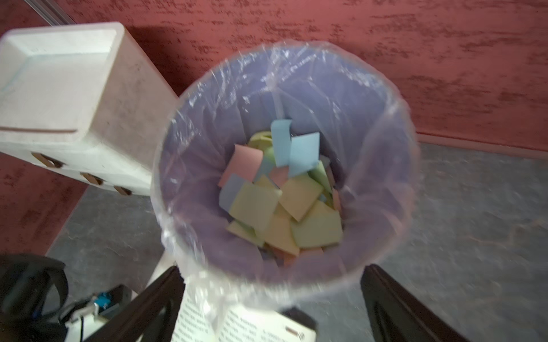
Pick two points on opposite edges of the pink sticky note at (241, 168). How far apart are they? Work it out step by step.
Real size ~ 4.9 cm
Edge pixels: (228, 163), (255, 175)
Size in pixels = sqrt((255 - 228)**2 + (175 - 163)**2) = 30 px
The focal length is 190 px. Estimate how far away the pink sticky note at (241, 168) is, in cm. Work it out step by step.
Depth = focal length * real size / size in pixels = 190 * 4.9 / 30 = 31.0 cm
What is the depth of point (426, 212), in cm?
38.8
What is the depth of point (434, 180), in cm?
40.8
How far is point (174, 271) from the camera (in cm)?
8.8
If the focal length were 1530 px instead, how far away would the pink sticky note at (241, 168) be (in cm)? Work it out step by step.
Depth = focal length * real size / size in pixels = 1530 * 4.9 / 30 = 249.9 cm
